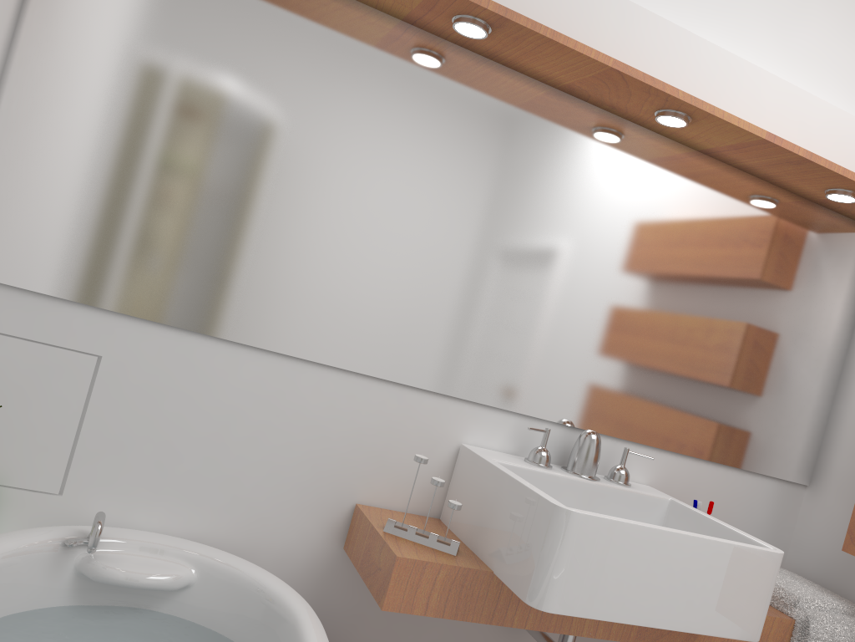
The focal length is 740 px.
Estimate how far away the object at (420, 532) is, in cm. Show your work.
Opposite edges: (425, 456), (398, 537)
Physical span: about 20.3 cm
Span in the image = sqrt((425 - 398)^2 + (537 - 456)^2) = 85 px
Distance = focal length * physical span / span in the image = 740 * 20.3 / 85 = 176.7 cm
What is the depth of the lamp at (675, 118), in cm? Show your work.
Opposite edges: (654, 116), (691, 120)
Physical span: about 9.8 cm
Span in the image = sqrt((691 - 654)^2 + (120 - 116)^2) = 37 px
Distance = focal length * physical span / span in the image = 740 * 9.8 / 37 = 196.0 cm
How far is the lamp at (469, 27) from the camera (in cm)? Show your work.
Opposite edges: (451, 19), (490, 32)
Physical span: about 9.7 cm
Span in the image = sqrt((490 - 451)^2 + (32 - 19)^2) = 41 px
Distance = focal length * physical span / span in the image = 740 * 9.7 / 41 = 175.1 cm
